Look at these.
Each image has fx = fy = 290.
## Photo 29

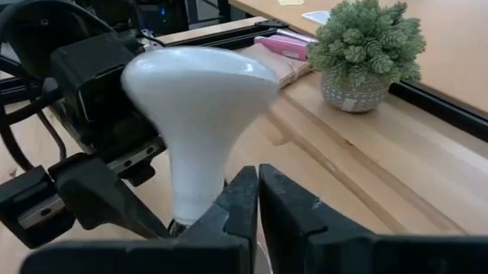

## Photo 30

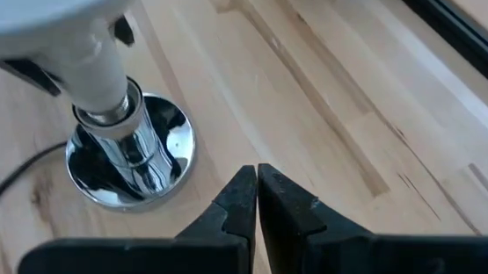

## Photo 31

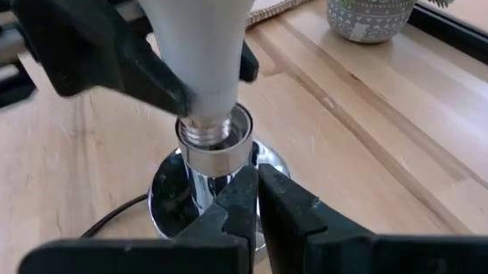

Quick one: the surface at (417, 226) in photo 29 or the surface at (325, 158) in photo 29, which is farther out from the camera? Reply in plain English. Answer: Ranking the surface at (325, 158) in photo 29 and the surface at (417, 226) in photo 29 by depth, the farther comes out as the surface at (325, 158) in photo 29.
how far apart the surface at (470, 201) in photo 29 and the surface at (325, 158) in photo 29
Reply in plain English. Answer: distance from the surface at (470, 201) in photo 29 to the surface at (325, 158) in photo 29 is roughly 14.3cm
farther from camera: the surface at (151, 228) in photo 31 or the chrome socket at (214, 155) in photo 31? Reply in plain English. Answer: Between the surface at (151, 228) in photo 31 and the chrome socket at (214, 155) in photo 31, the more distant from the lens is the surface at (151, 228) in photo 31.
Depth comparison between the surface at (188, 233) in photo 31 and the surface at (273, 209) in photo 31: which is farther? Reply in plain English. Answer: Between the surface at (273, 209) in photo 31 and the surface at (188, 233) in photo 31, the one that lies farther from the camera is the surface at (273, 209) in photo 31.
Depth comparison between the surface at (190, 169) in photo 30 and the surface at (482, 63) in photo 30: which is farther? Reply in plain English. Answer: Of the surface at (190, 169) in photo 30 and the surface at (482, 63) in photo 30, the more distant from the viewpoint is the surface at (482, 63) in photo 30.
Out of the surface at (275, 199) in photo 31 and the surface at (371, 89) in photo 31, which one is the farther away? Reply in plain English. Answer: Out of the surface at (275, 199) in photo 31 and the surface at (371, 89) in photo 31, the one further from the camera is the surface at (371, 89) in photo 31.
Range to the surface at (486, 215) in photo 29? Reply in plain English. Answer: The surface at (486, 215) in photo 29 sits 27.7cm from the camera.
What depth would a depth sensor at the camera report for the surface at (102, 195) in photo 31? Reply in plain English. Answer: Looking through the camera, the surface at (102, 195) in photo 31 is about 21.0cm away.
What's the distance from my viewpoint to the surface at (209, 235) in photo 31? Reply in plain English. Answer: Measured from the camera, the surface at (209, 235) in photo 31 is 5.9cm away.
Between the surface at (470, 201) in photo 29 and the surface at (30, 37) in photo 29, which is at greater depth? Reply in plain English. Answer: From the camera's viewpoint, the farther of the surface at (470, 201) in photo 29 and the surface at (30, 37) in photo 29 is the surface at (470, 201) in photo 29.
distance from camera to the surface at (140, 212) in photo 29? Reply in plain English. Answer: The surface at (140, 212) in photo 29 lies at roughly 15.7cm from the camera.
